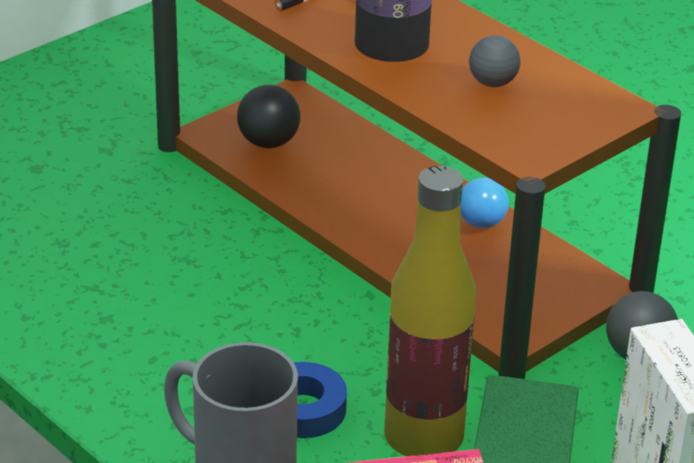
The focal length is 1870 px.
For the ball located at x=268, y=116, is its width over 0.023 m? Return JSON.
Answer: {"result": true}
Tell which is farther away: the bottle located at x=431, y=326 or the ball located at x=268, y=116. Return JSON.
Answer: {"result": "ball"}
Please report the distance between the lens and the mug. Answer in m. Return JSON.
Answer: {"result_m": 1.33}
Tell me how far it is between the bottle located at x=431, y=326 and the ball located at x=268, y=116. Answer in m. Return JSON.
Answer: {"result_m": 0.40}
